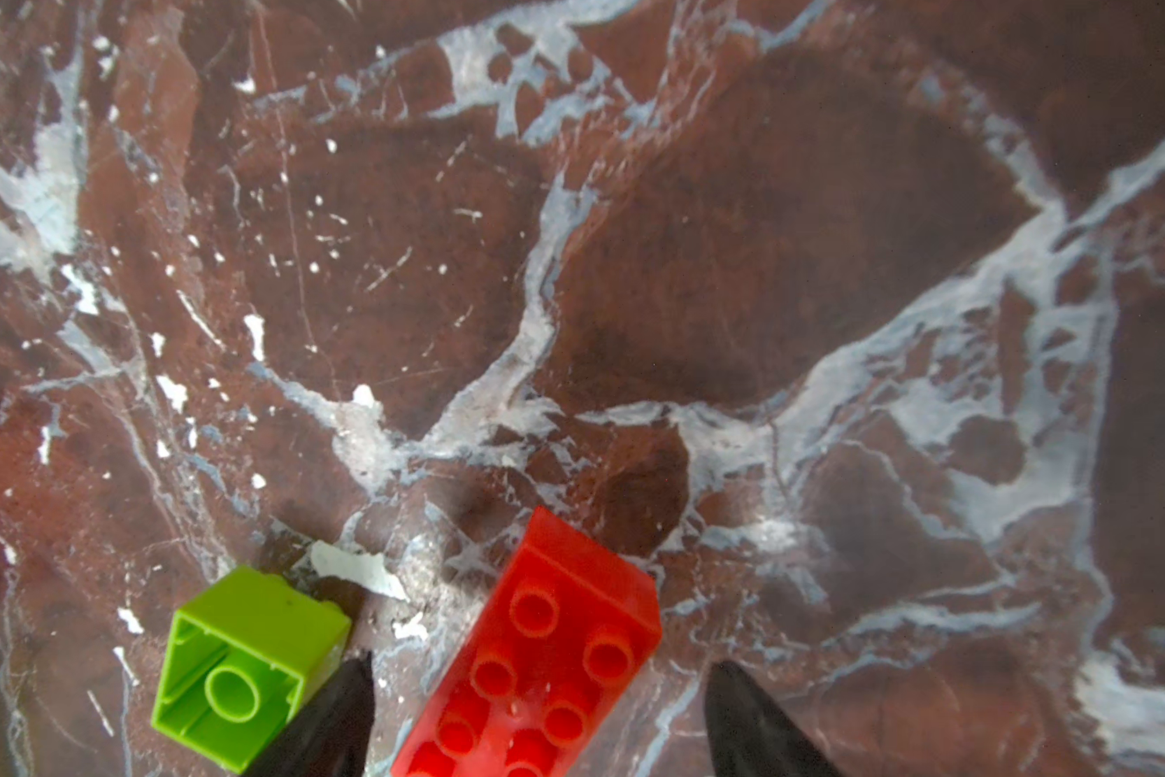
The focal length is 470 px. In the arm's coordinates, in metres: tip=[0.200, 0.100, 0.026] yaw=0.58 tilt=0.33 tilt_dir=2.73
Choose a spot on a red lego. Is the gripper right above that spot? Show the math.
Red lego: at (566, 631)
Spot straight below the gripper: (527, 682)
Error right in the picture ≈ 0.007 m
Error up in the picture ≈ 0.011 m
Picture right, in the arm's axes = (cos(yaw), sin(yaw)) = (cos(0.58), sin(0.58)) = (0.836, 0.548)
Picture up, in the arm's axes = (-sin(yaw), cos(yaw)) = (-0.548, 0.836)
Move = error right × picture right + error up × picture up = 0.007 × (0.836, 0.548) + 0.011 × (-0.548, 0.836) = (0.000, 0.013) m
New position = tip + move = (0.200, 0.100) + (0.000, 0.013) = (0.200, 0.113) m
Length of the move = √(0.000² + 0.013²) = 0.013 m
Lined up (within 0.02 m)? 0.013 < 0.02, so yes
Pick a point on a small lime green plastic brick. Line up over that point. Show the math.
Small lime green plastic brick: at (254, 640)
Spot straight below the gripper: (527, 682)
Error right in the picture ≈ -0.059 m
Error up in the picture ≈ 0.003 m
Picture right, in the arm's axes = (cos(yaw), sin(yaw)) = (cos(0.58), sin(0.58)) = (0.836, 0.548)
Picture up, in the arm's axes = (-sin(yaw), cos(yaw)) = (-0.548, 0.836)
Move = error right × picture right + error up × picture up = -0.059 × (0.836, 0.548) + 0.003 × (-0.548, 0.836) = (-0.051, -0.030) m
New position = tip + move = (0.200, 0.100) + (-0.051, -0.030) = (0.149, 0.070) m
Length of the move = √((-0.051)² + (-0.030)²) = 0.059 m
Lined up already (within 0.02 m)? 0.059 ≥ 0.02, so no
